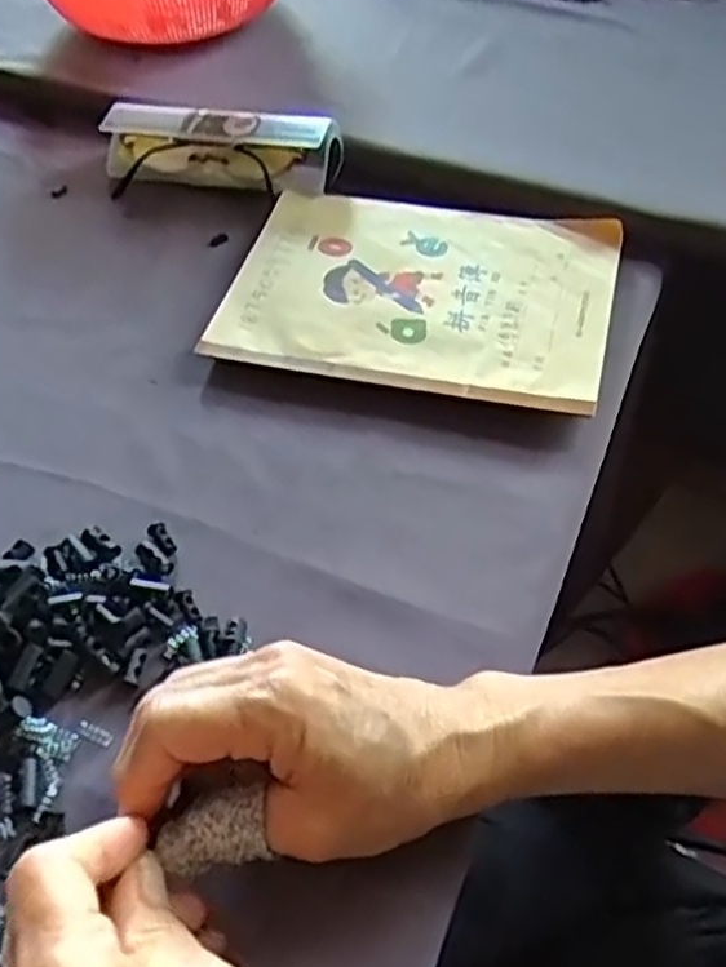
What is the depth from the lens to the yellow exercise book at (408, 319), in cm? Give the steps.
Edge pixels: (237, 270), (611, 325)
Physical size across the line of sight: about 20.8 cm
Size in the image = sqrt((611 - 237)^2 + (325 - 270)^2) = 378 px
Focal length: about 870 px
Depth = focal length * physical size / size in the image = 870 * 20.8 / 378 = 47.9 cm
